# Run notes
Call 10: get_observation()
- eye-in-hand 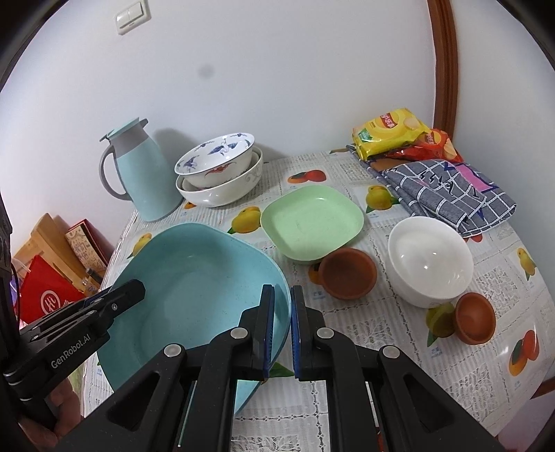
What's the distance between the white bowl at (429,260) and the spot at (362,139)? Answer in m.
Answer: Roughly 0.301 m
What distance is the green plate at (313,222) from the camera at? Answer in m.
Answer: Roughly 0.351 m
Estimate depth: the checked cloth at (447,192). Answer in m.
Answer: Roughly 0.307 m
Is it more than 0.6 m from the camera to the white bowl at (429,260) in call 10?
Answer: No
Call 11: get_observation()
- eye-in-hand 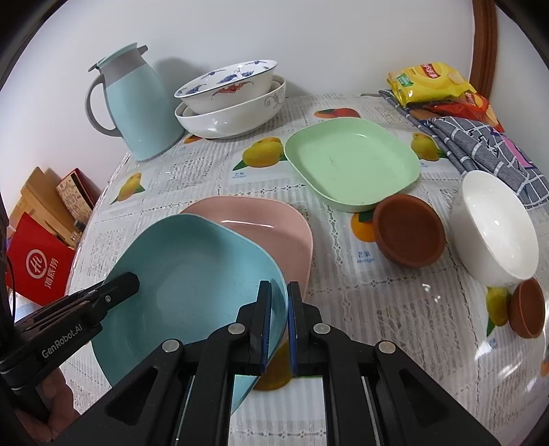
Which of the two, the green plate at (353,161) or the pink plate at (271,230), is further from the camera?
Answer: The green plate
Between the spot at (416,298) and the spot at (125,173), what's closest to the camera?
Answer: The spot at (416,298)
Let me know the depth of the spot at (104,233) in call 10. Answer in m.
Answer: Roughly 0.601 m
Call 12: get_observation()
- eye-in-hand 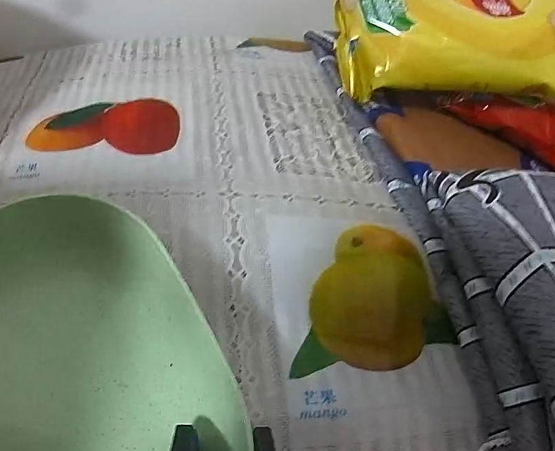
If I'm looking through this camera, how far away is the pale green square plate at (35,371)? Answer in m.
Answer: Roughly 0.119 m
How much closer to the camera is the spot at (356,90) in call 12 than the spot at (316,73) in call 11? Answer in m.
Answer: 0.125 m
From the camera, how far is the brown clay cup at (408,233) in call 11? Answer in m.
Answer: Roughly 0.164 m
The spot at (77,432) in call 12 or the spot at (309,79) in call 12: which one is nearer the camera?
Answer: The spot at (77,432) in call 12
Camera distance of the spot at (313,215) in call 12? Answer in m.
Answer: Roughly 0.188 m
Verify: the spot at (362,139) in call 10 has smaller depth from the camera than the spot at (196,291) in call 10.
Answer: No
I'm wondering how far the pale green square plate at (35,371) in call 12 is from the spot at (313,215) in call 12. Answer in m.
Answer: Roughly 0.129 m
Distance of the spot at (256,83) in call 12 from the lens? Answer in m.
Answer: Roughly 0.260 m
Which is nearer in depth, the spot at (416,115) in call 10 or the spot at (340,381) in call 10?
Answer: The spot at (340,381) in call 10
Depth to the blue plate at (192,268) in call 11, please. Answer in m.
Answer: Roughly 0.161 m
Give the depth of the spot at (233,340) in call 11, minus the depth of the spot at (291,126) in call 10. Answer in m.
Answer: -0.420 m
